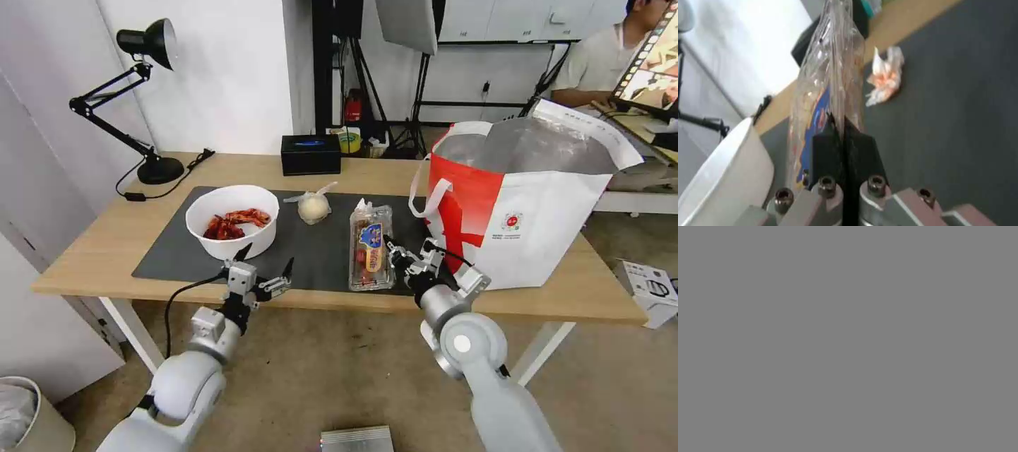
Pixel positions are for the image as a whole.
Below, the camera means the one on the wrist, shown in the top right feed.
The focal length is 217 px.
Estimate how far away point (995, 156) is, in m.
0.183
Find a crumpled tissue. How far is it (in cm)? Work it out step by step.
Pixel: (885, 77)
Endpoints: (869, 74), (901, 78)
Span in pixels = sqrt((901 - 869)^2 + (78 - 74)^2) = 32 px
Real span ≈ 5.1 cm
Depth = focal length * real span / span in pixels = 217 * 5.1 / 32 = 34.6 cm
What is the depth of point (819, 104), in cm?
15.9
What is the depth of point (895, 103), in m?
0.314
